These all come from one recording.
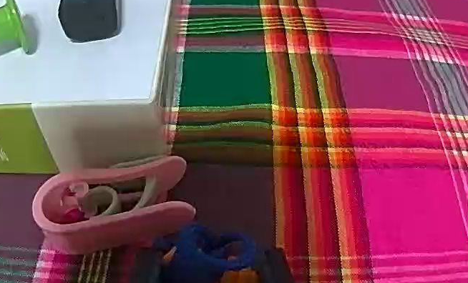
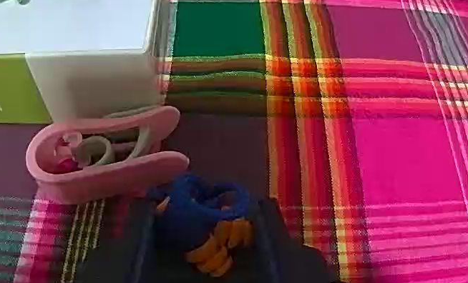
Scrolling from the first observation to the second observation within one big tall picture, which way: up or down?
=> Down
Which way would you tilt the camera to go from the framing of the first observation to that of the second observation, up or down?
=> Down
